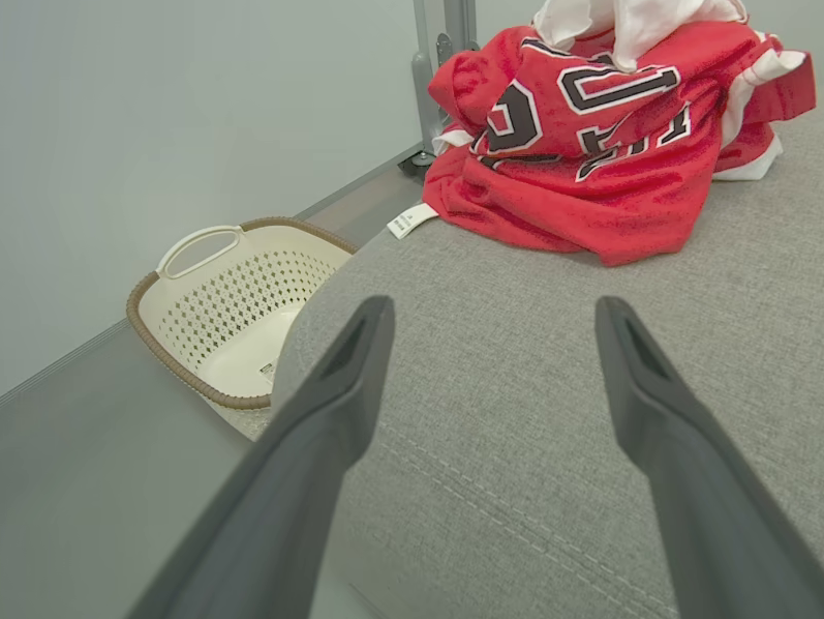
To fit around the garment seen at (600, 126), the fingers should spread 19.4 centimeters.
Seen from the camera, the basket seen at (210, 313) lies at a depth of 64.7 centimeters.
